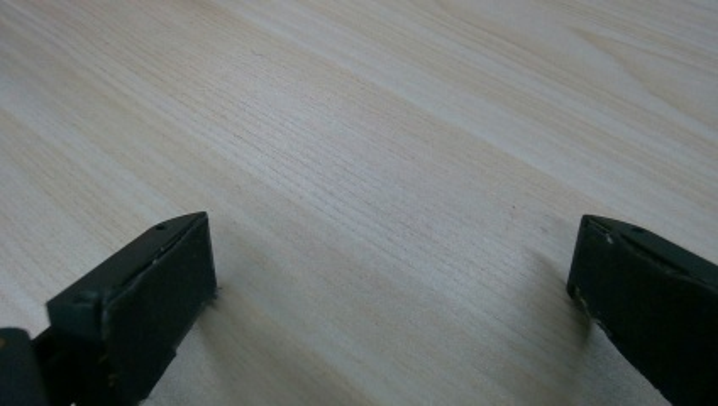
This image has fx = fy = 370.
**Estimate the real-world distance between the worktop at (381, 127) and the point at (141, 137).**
8.1 cm.

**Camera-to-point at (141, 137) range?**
12.4 cm.

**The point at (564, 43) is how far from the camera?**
14.1 cm.

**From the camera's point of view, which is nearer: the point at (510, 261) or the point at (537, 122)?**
The point at (510, 261).

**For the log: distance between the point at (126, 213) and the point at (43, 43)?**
9.1 cm.

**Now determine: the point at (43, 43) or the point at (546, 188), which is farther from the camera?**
The point at (43, 43).

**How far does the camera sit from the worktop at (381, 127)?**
12.5 cm.

